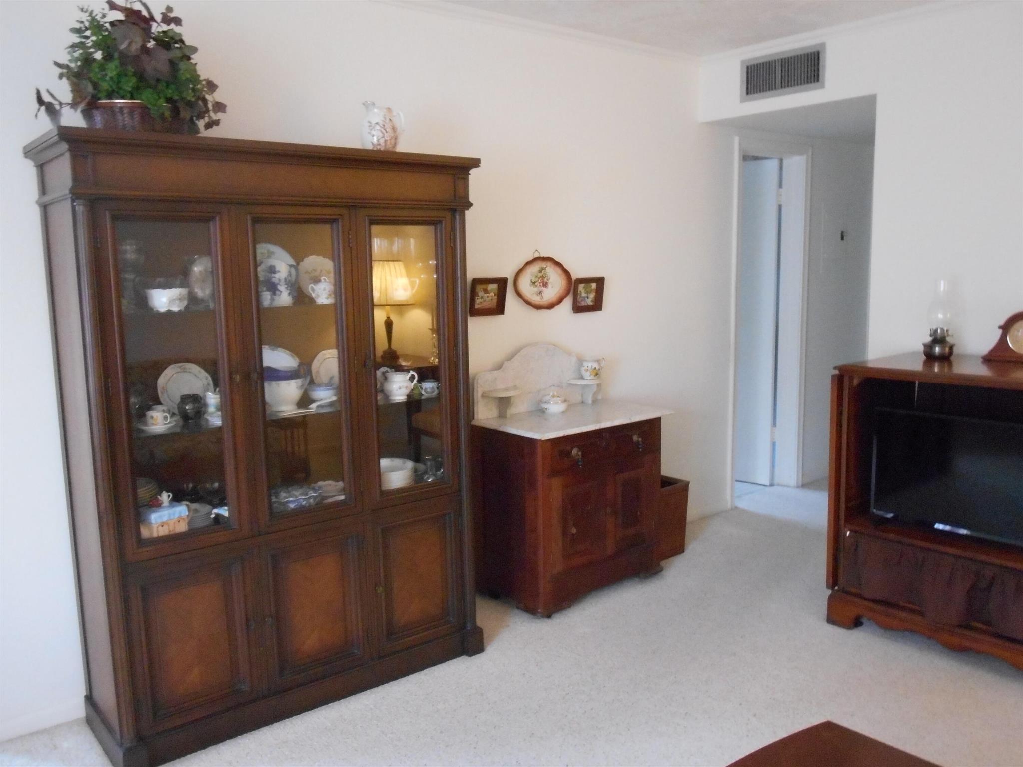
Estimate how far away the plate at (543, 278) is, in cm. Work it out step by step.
Edge pixels: (562, 263), (524, 302)
Physical span ~ 24.2 cm
Span in pixels = sqrt((562 - 524)**2 + (302 - 263)**2) = 54 px
Focal length ~ 860 px
Distance from the camera = focal length * physical span / span in pixels = 860 * 24.2 / 54 = 385.4 cm
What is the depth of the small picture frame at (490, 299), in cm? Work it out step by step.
Edge pixels: (488, 277), (488, 315)
Physical span ~ 16.3 cm
Span in pixels = 315 - 277 = 38 px
Distance from the camera = focal length * physical span / span in pixels = 860 * 16.3 / 38 = 368.9 cm
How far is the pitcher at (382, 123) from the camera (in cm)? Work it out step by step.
Edge pixels: (373, 102), (373, 150)
Physical span ~ 16.6 cm
Span in pixels = 150 - 102 = 48 px
Distance from the camera = focal length * physical span / span in pixels = 860 * 16.6 / 48 = 297.4 cm
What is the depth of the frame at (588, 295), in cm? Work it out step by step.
Edge pixels: (588, 277), (588, 312)
Physical span ~ 16.5 cm
Span in pixels = 312 - 277 = 35 px
Distance from the camera = focal length * physical span / span in pixels = 860 * 16.5 / 35 = 405.4 cm
